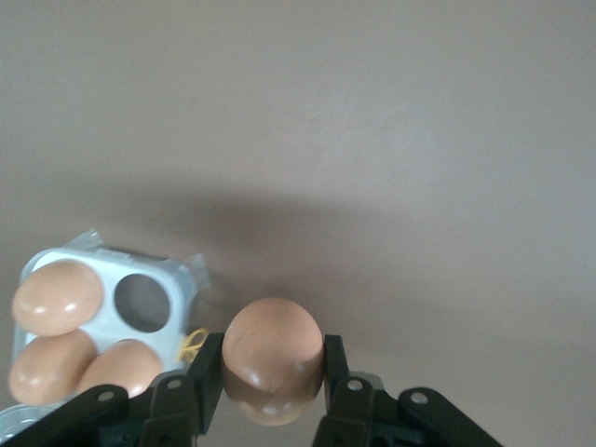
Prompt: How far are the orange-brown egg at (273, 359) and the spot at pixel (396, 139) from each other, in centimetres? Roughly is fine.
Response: approx 17 centimetres

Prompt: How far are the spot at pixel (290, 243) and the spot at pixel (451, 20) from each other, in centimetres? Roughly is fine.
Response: approx 18 centimetres

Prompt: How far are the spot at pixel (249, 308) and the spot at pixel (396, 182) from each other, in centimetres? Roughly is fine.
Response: approx 14 centimetres

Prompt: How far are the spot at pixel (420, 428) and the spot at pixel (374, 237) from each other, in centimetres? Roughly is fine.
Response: approx 16 centimetres

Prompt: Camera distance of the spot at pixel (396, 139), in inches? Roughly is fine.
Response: Depth: 9 inches.

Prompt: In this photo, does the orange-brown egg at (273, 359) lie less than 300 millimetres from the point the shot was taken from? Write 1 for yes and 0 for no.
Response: 1

